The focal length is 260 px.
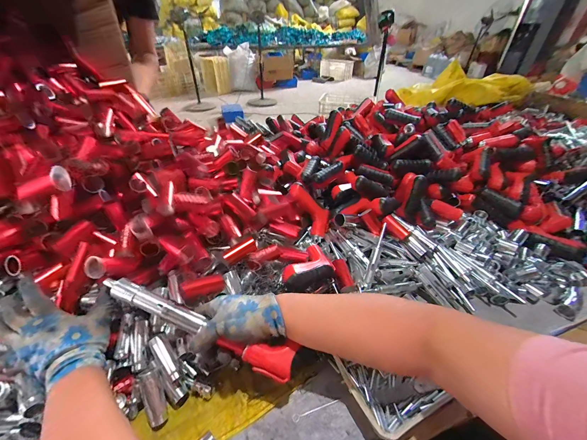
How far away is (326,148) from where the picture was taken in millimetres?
773

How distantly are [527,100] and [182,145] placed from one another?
200.0cm

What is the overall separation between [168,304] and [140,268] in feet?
0.406

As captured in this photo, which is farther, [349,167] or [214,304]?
[349,167]

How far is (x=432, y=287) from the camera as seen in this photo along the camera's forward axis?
0.515m

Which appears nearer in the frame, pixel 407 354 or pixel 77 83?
pixel 407 354

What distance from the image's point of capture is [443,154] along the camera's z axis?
691 millimetres

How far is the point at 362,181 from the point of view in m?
0.602

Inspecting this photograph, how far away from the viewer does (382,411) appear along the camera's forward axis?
0.361m

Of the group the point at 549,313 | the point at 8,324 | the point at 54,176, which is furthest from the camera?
the point at 549,313

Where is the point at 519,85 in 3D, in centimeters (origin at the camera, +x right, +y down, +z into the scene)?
(125.3, -74.6, 142.6)

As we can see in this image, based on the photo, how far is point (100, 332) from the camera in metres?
0.364

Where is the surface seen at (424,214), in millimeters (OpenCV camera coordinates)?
(315, -13, 617)

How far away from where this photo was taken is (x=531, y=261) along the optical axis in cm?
54.1

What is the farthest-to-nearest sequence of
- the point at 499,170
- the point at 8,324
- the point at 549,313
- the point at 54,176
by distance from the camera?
1. the point at 499,170
2. the point at 549,313
3. the point at 54,176
4. the point at 8,324

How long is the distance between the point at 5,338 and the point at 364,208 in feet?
2.037

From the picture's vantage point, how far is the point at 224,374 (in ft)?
1.311

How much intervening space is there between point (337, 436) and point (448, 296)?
0.328 metres

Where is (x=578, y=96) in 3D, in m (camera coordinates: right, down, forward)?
(2.075, -0.899, 1.872)

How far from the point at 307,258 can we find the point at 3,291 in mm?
505

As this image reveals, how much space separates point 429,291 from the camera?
0.514 metres

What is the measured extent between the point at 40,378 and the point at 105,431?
0.155m

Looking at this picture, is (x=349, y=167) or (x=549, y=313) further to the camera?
(x=349, y=167)
